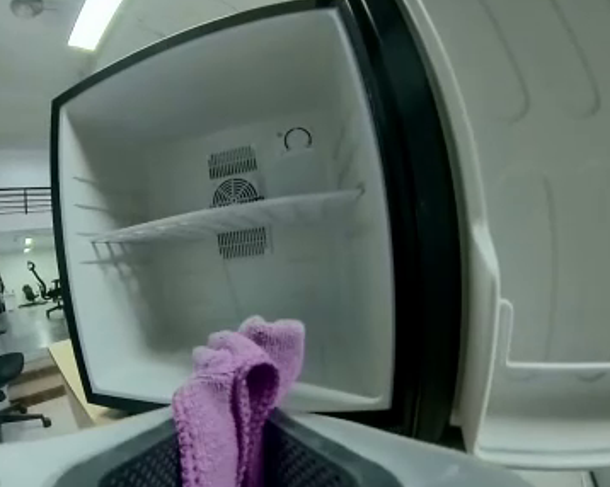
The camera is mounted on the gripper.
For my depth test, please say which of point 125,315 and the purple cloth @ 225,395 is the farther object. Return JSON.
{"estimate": "point 125,315"}
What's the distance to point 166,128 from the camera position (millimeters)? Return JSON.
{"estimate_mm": 390}
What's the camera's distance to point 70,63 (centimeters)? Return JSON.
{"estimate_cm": 144.4}
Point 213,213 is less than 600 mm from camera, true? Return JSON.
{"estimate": true}
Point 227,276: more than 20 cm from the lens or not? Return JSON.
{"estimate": true}
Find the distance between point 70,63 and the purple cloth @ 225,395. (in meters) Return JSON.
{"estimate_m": 2.875}
